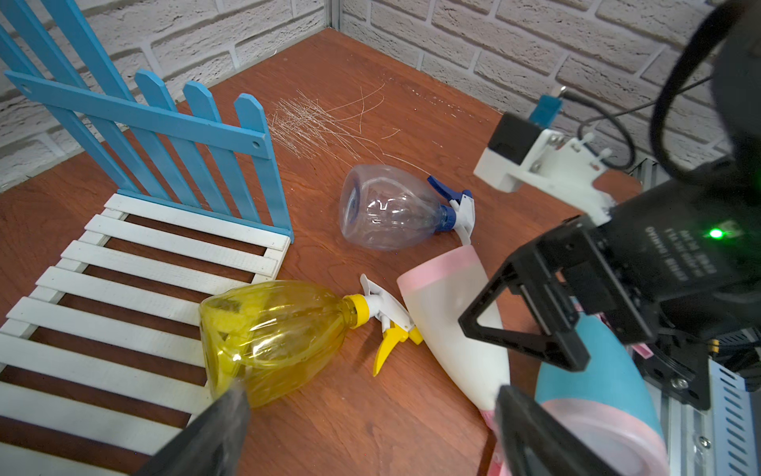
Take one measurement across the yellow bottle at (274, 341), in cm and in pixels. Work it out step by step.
True size ≈ 12.0 cm
Opposite edges: (204, 356), (357, 325)
Size in the image = √((357 - 204)² + (356 - 325)²) = 156 px
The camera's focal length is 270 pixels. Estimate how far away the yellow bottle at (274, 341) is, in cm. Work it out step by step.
Depth = focal length · true size / size in the image = 270 · 12.0 / 156 = 20.8 cm
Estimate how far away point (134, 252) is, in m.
0.301
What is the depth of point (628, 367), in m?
0.226
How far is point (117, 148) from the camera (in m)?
0.263
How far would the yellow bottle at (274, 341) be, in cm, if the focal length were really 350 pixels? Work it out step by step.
Depth = focal length · true size / size in the image = 350 · 12.0 / 156 = 26.9 cm
